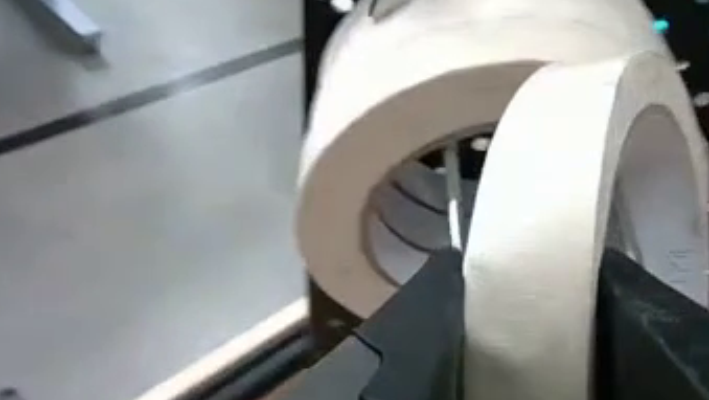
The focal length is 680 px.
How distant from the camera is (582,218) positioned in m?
0.086

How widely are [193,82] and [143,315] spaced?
851mm

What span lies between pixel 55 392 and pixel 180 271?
334mm

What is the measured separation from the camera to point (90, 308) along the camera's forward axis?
1490 millimetres

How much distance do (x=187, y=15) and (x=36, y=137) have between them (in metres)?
0.728

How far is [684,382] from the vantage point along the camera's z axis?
0.064 meters

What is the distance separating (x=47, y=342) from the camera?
1431 mm

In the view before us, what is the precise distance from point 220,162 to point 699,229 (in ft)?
5.722

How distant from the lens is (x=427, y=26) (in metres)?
0.155

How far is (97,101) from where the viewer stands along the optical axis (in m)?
2.021

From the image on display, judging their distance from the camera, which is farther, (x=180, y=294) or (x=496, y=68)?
(x=180, y=294)

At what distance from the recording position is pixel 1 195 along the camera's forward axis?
1.732 m

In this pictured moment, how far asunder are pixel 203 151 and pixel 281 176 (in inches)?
8.88

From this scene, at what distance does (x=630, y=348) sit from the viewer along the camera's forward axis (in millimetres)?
80

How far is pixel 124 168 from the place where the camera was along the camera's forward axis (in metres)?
1.813

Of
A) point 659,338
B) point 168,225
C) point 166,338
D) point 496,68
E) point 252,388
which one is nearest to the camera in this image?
point 659,338

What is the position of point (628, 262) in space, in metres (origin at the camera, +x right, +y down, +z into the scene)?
(0.040, 0.009, 0.095)

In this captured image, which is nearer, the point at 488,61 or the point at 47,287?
the point at 488,61

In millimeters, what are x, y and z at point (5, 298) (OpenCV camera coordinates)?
(-688, 194, 1507)

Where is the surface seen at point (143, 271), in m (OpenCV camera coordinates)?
(-0.443, 0.150, 1.566)

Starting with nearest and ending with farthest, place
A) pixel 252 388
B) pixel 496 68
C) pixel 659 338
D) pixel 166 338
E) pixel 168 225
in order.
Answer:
1. pixel 659 338
2. pixel 496 68
3. pixel 252 388
4. pixel 166 338
5. pixel 168 225

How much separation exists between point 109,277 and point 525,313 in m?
1.564

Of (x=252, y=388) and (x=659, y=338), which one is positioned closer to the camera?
(x=659, y=338)
